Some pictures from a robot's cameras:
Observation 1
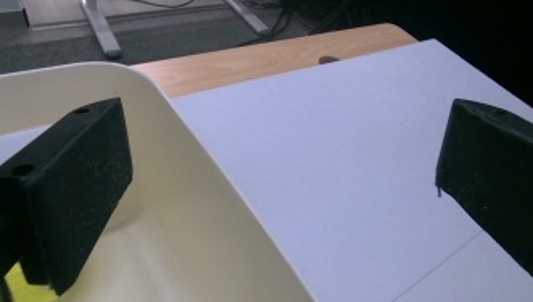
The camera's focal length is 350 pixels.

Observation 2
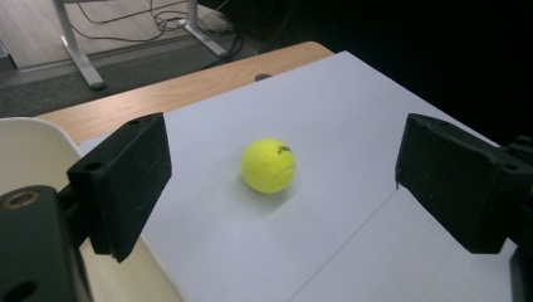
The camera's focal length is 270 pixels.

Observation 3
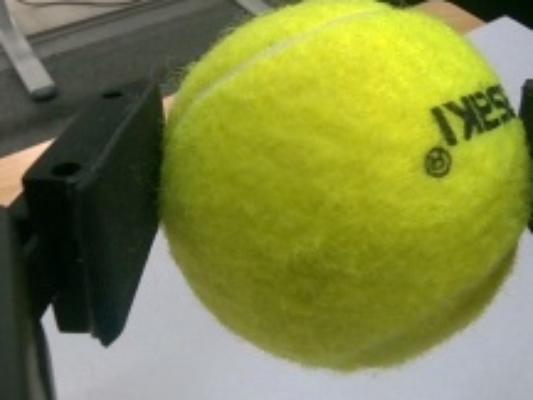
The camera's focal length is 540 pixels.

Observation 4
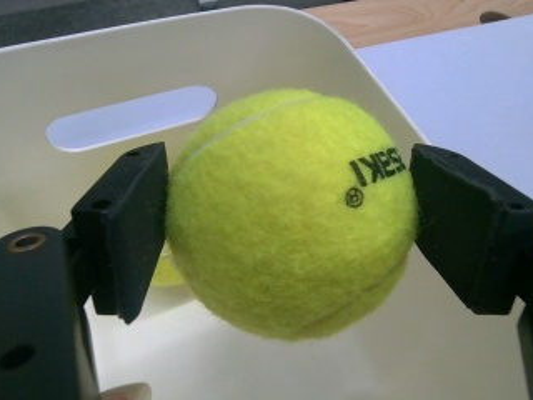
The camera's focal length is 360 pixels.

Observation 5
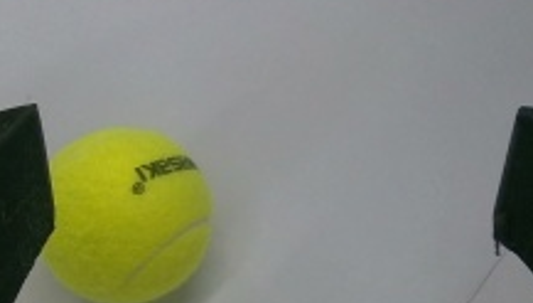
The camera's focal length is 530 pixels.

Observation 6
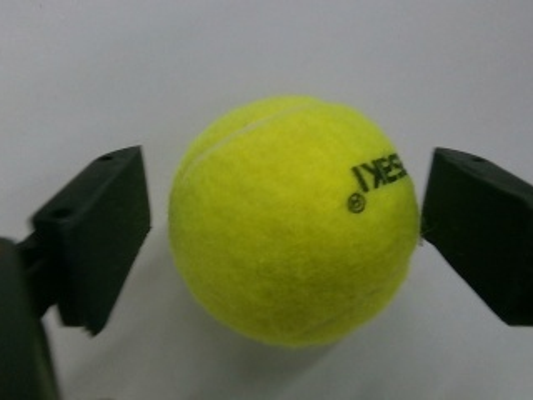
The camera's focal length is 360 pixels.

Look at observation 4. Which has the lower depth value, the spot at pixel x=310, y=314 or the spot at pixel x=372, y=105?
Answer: spot at pixel x=310, y=314
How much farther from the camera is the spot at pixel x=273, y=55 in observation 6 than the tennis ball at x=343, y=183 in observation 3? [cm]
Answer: 7.3
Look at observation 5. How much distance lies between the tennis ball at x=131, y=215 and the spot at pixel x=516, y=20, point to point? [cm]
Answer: 29.1
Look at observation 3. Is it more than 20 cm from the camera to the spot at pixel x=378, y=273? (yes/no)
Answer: no
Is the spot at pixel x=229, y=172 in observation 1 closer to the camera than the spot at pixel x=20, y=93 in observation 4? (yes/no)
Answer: no
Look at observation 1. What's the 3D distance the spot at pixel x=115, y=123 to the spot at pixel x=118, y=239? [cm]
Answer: 21.9
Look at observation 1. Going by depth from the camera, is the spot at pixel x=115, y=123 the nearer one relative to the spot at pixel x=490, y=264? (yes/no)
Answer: yes
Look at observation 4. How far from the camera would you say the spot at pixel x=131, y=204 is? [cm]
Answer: 8.1
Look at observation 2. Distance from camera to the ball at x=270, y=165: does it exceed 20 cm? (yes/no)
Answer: yes
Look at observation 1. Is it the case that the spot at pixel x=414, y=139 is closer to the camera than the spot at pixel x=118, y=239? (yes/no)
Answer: no
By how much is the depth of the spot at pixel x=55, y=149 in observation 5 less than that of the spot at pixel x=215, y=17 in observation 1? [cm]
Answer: 161.3
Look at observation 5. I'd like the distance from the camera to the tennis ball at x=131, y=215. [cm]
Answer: 16.8
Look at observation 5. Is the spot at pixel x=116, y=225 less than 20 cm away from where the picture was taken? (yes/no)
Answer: yes
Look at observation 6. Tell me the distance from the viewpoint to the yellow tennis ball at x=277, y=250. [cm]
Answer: 7.0
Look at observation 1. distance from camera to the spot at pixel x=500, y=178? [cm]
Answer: 7.5
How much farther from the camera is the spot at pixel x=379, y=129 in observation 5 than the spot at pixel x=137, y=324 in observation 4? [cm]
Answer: 6.4
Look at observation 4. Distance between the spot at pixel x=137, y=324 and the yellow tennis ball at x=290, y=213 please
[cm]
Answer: 17.3
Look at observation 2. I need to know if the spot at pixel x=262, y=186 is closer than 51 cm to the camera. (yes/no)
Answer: yes
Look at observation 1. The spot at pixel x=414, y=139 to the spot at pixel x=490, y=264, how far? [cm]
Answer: 16.6
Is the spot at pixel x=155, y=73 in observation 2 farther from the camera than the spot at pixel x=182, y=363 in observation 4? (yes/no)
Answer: yes
